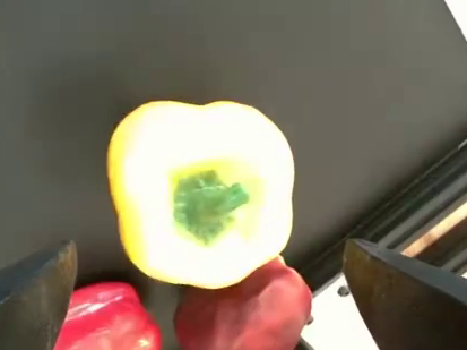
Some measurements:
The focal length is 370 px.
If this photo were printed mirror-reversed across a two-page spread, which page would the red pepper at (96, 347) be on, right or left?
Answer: right
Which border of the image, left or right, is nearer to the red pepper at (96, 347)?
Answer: left
